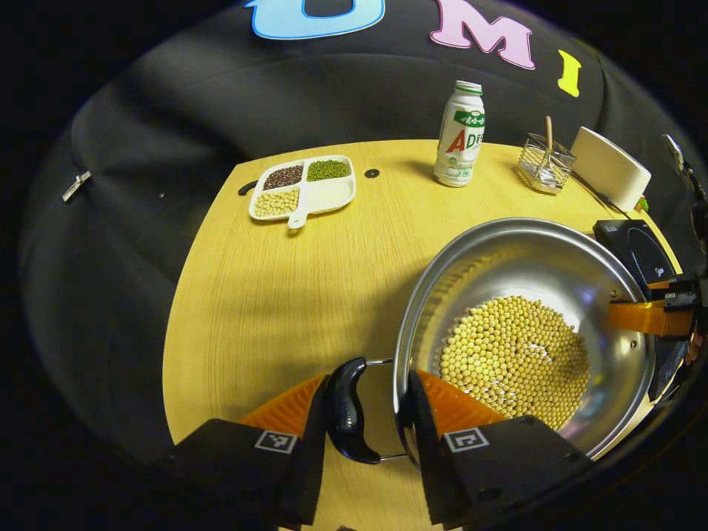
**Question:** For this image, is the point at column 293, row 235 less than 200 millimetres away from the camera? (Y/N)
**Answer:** N

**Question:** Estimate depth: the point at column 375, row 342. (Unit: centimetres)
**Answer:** ~20.5 centimetres

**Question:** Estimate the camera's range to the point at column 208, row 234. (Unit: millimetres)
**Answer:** ~324 millimetres

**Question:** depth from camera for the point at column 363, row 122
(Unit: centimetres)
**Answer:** ~45.6 centimetres

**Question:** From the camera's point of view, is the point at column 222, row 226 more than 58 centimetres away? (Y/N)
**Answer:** N

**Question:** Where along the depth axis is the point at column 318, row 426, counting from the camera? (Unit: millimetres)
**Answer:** ~86 millimetres

